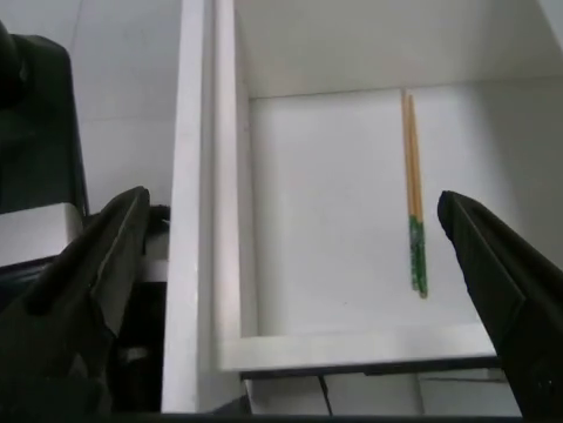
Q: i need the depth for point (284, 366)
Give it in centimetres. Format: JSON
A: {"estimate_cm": 21.9}
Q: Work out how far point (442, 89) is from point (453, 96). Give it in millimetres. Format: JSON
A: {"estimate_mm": 15}
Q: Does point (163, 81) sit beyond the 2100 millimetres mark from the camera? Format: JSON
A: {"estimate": false}
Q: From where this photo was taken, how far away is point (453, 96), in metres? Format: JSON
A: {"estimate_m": 0.441}
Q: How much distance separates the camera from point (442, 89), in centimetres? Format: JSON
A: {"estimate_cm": 44.6}
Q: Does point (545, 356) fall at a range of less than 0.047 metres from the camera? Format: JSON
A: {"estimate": false}
